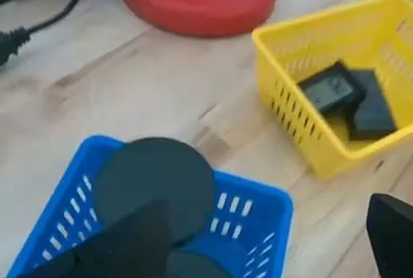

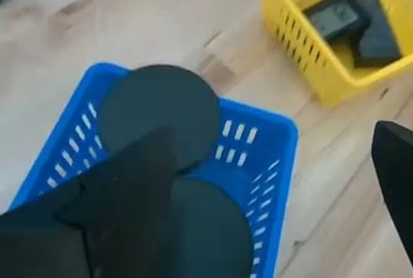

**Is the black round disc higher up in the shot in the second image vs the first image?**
Yes

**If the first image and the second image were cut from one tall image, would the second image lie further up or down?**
Down

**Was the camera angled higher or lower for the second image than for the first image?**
Lower

